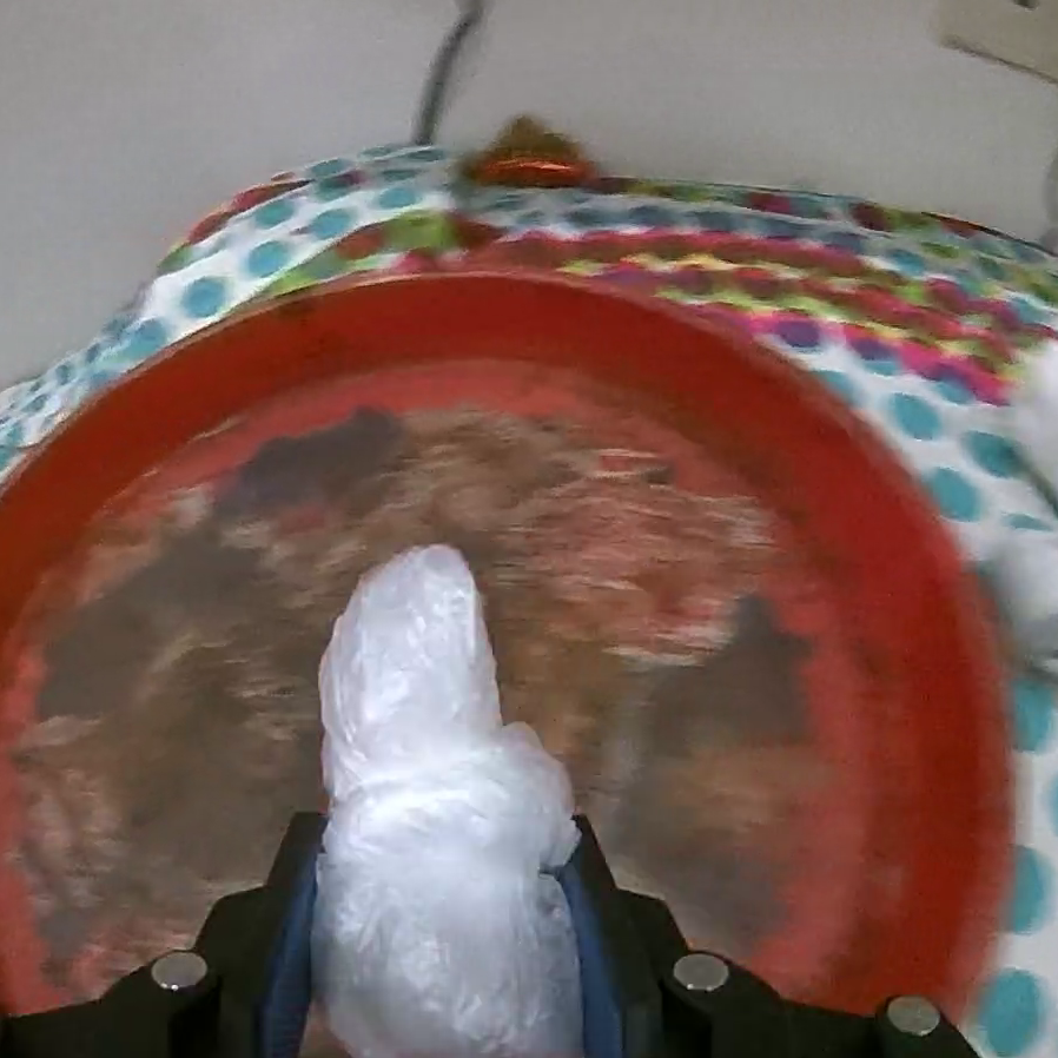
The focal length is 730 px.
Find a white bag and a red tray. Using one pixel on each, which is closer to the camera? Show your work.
White bag: at (440, 924), depth: about 9.5 cm
Red tray: at (741, 626), depth: about 19.3 cm
Compare the depths: 9.5 < 19.3
Answer: white bag
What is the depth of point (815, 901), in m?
0.15
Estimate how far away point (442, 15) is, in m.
0.28
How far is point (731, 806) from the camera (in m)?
0.17
